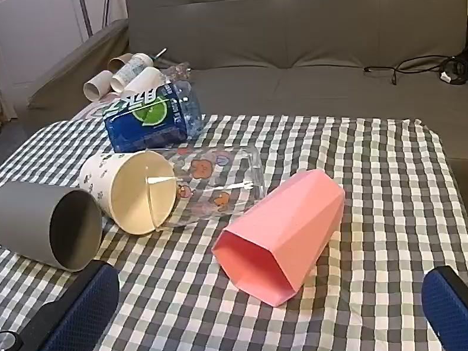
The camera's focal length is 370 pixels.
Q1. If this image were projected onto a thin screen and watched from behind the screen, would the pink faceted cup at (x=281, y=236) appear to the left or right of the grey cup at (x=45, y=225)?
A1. left

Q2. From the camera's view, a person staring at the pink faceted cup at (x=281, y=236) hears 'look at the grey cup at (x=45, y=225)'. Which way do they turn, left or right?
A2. left

